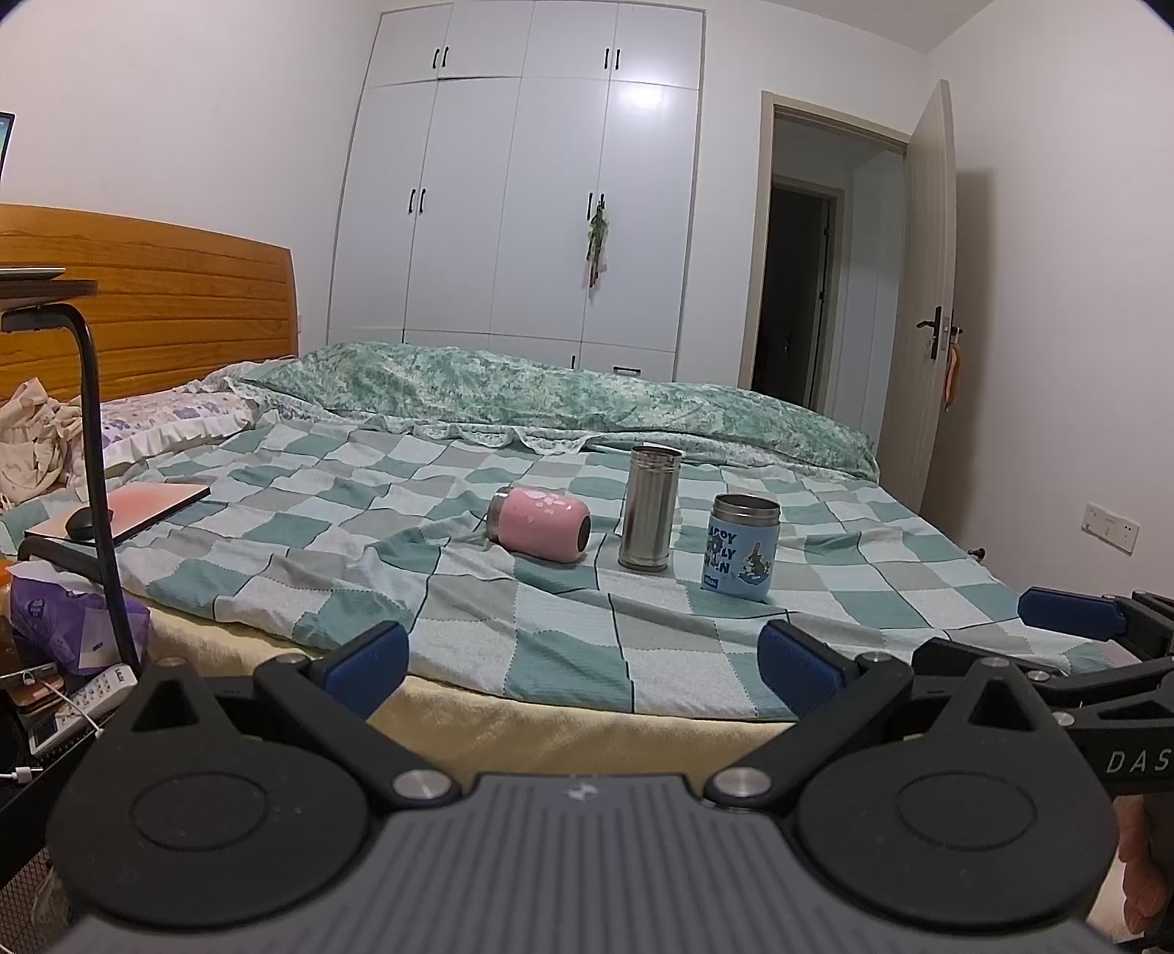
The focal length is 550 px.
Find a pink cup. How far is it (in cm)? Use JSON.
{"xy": [541, 524], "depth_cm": 65.6}
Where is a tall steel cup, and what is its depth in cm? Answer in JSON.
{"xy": [647, 508], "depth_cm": 67.0}
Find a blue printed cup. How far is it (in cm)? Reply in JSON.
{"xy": [740, 546], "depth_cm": 58.1}
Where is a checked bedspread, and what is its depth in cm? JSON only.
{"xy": [439, 588], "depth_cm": 53.9}
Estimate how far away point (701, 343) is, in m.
2.400
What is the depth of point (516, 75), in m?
2.094
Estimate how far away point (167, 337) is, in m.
1.257
